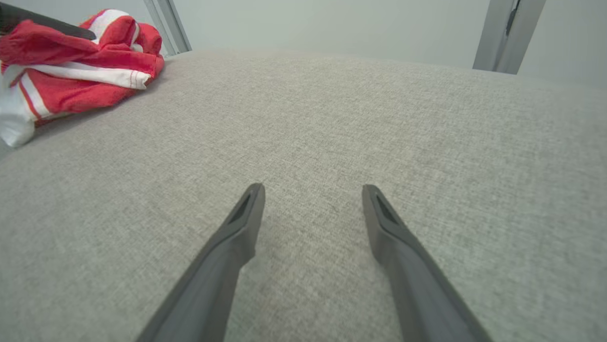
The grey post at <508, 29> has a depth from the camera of 399 millimeters.
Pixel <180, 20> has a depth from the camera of 891 millimeters.
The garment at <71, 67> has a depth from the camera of 234 millimeters.
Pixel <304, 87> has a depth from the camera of 213 millimeters.
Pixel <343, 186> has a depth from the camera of 120 millimeters.
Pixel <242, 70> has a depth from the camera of 275 millimeters.
